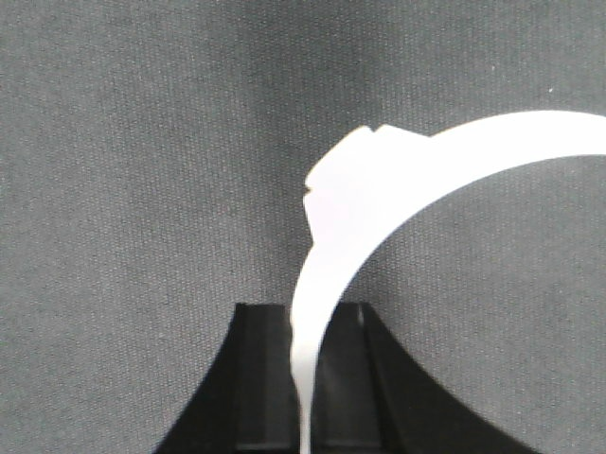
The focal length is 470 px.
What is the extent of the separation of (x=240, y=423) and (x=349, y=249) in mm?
42

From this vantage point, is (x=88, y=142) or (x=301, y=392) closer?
(x=301, y=392)

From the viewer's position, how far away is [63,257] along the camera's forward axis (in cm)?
25.5

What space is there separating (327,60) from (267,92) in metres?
0.033

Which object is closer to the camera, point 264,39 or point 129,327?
point 264,39

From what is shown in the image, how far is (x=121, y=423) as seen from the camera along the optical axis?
0.263 m

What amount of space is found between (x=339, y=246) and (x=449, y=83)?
15.0cm

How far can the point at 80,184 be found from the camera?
249mm

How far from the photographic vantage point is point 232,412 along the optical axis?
0.267 ft

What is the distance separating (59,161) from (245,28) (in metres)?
0.120

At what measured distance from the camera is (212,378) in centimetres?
9.0

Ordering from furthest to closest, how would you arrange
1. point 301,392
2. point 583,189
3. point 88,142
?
point 88,142, point 583,189, point 301,392

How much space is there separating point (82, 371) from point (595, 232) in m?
0.273

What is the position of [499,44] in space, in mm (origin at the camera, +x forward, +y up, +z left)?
(218, 77, -91)

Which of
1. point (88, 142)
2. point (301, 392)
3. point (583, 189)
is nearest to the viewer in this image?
point (301, 392)

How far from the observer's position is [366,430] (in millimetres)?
81

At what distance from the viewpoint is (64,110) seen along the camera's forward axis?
245 millimetres

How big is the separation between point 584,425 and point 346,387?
0.206 m

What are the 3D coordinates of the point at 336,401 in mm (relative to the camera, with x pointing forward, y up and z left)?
(87, -35, -6)

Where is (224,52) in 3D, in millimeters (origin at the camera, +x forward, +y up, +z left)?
(232, 79, 38)

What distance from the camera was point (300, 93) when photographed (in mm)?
230

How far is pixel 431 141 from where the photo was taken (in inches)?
4.19
